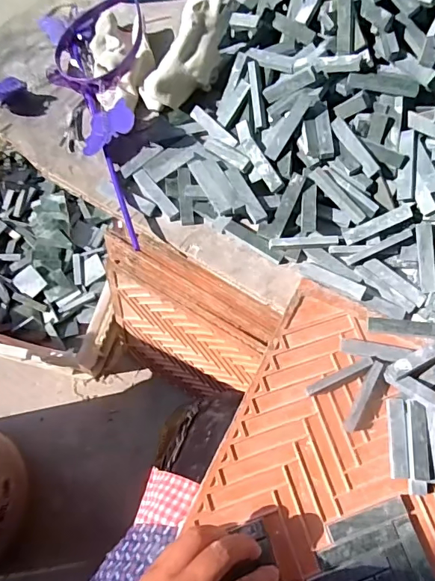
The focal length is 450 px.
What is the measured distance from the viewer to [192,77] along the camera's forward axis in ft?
1.444

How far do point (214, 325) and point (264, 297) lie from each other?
0.181 m

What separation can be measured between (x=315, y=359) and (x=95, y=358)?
1.841ft

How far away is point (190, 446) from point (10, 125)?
36.9 cm

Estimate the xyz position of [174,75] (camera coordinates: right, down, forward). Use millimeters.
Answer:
(-40, -203, 437)

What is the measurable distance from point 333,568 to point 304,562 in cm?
2.2

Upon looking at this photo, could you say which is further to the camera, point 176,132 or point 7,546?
point 7,546

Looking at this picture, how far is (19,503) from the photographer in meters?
0.746

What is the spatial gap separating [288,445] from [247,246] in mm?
185

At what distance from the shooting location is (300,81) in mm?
411

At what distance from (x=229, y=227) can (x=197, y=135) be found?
0.107 metres

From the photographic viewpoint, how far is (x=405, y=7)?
369 millimetres

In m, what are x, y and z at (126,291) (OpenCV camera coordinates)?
(-0.131, 0.003, 0.664)

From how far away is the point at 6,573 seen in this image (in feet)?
2.444

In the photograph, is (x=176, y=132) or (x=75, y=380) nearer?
(x=176, y=132)

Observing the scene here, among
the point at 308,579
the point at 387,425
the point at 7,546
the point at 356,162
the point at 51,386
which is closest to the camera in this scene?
the point at 308,579

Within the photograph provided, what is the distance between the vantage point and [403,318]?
15.66 inches

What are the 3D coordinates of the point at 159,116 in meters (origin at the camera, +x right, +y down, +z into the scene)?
(-0.059, -0.179, 0.476)

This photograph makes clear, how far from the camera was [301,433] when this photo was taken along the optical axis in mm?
366

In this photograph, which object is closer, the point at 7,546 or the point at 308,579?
the point at 308,579

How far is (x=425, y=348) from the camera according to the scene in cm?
37.5

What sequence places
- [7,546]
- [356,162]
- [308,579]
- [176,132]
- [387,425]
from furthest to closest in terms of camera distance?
[7,546]
[176,132]
[356,162]
[387,425]
[308,579]

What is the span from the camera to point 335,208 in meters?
0.418
